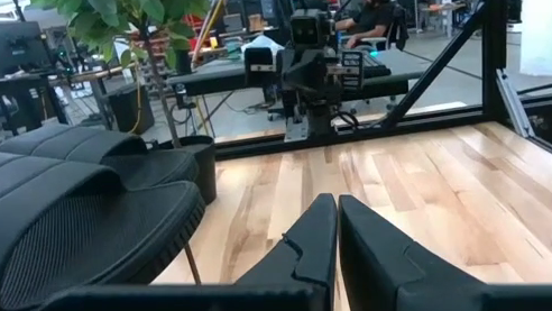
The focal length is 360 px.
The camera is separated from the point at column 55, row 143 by 27 cm.
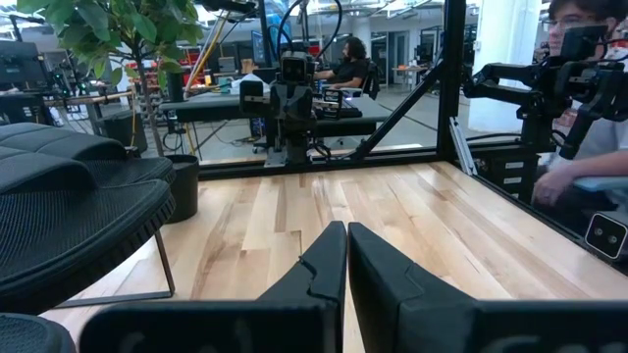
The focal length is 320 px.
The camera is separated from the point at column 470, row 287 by 36 cm.
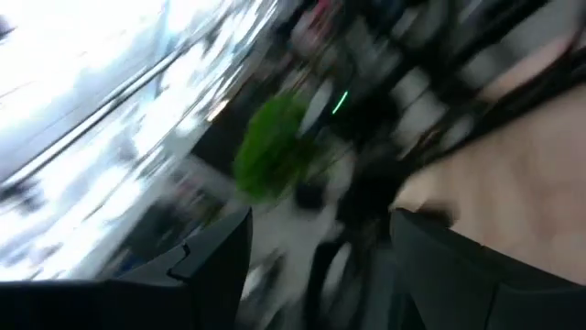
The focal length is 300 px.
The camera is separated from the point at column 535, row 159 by 51 cm.
